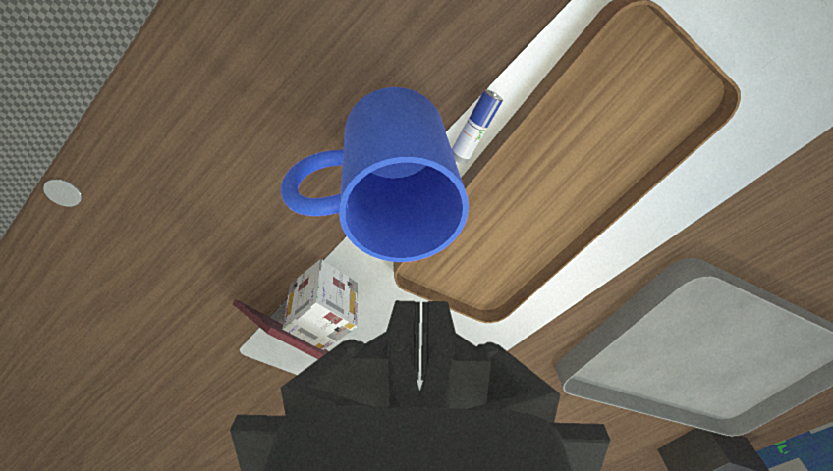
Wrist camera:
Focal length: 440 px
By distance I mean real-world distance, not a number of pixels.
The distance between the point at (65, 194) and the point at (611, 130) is 0.39 m.
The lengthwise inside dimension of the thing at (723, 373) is 0.33 m.
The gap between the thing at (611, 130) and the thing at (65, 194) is 0.23 m.
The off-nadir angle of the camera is 39 deg.
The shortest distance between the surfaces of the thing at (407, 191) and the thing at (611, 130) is 0.03 m.
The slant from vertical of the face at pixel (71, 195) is 90 deg.
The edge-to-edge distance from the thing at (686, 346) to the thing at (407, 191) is 0.26 m.
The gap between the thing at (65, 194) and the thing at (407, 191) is 0.16 m.
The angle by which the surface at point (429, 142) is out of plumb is 0 deg.
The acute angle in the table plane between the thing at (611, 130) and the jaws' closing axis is 56 deg.
